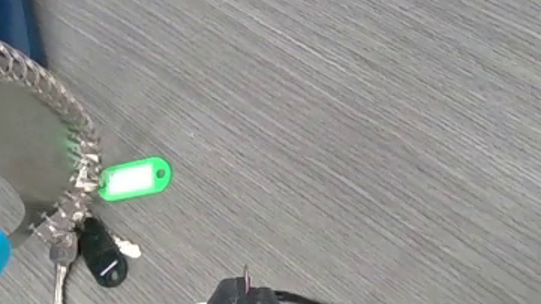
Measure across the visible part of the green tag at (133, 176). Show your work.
Real size ≈ 2.2 cm
Opposite edges: (131, 162), (138, 197)
Apparent size = √((138 − 131)² + (197 − 162)²) = 36 px
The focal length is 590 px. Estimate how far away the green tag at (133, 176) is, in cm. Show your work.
Depth = focal length × real size ÷ apparent size = 590 × 2.2 ÷ 36 = 36.1 cm
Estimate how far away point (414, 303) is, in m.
0.296
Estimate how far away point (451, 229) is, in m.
0.297
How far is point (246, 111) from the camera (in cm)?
34.5
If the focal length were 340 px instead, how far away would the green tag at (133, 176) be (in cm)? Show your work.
Depth = focal length × real size ÷ apparent size = 340 × 2.2 ÷ 36 = 20.8 cm
